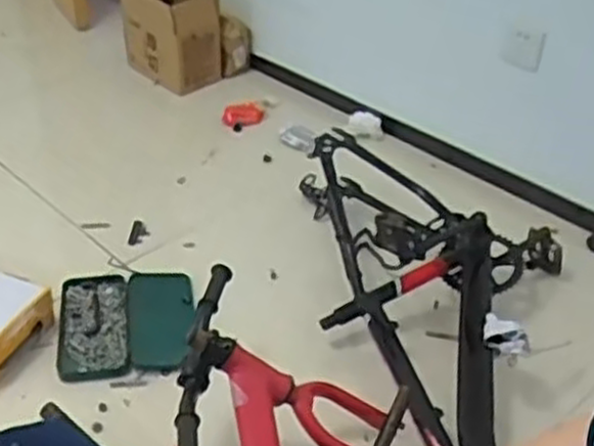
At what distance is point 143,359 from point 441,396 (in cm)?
53.6

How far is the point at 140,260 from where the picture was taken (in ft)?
5.274

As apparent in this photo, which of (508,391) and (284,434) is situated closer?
(284,434)

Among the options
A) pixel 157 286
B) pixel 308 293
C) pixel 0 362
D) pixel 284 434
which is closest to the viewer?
pixel 284 434

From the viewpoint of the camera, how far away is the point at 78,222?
1.706 m

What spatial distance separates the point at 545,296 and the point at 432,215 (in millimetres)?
264

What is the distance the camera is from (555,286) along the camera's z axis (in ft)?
5.175

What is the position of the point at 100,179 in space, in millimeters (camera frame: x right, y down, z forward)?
(-439, -97, 1772)

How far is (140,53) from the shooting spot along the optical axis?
2146mm

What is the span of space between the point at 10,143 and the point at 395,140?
91.9 cm

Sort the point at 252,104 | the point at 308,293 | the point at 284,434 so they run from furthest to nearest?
the point at 252,104 → the point at 308,293 → the point at 284,434

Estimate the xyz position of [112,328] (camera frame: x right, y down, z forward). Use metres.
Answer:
(-0.330, 0.190, 1.421)

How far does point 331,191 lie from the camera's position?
63.30 inches

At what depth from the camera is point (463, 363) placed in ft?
4.819

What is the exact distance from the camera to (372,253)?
5.320ft

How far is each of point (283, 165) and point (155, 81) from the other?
521 mm

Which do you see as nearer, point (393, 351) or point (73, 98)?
point (393, 351)

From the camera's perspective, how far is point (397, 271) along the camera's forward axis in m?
1.570

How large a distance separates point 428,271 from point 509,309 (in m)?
0.160

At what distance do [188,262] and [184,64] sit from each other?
0.700 meters

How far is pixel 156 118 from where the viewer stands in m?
1.931

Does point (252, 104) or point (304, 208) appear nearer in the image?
point (304, 208)

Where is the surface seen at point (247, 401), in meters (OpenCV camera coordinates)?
(-0.067, 0.245, 1.095)
